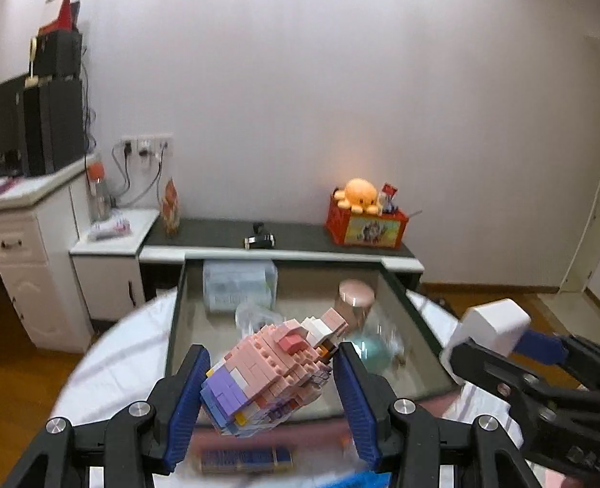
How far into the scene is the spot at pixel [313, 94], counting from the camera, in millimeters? Close to 1187 mm.
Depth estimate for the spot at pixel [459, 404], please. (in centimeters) I'd say 27.5 cm.
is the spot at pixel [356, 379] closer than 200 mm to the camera yes
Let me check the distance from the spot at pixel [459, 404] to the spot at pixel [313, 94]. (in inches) Looks like 48.9 in.
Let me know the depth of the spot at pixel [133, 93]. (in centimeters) Depth: 102.0 cm.
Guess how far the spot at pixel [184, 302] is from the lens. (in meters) That's 0.335 m.
